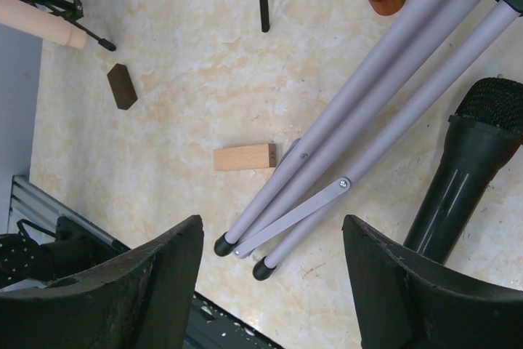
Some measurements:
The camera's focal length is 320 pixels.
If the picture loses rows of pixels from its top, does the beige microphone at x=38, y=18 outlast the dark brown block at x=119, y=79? no
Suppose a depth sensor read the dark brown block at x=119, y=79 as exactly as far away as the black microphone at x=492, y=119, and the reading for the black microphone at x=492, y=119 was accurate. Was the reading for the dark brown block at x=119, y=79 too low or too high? too low
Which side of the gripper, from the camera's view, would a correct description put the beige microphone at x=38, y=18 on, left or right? left
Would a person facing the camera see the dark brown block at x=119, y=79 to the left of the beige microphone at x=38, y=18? yes
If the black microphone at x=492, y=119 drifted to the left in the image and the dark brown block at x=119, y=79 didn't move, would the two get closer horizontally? yes
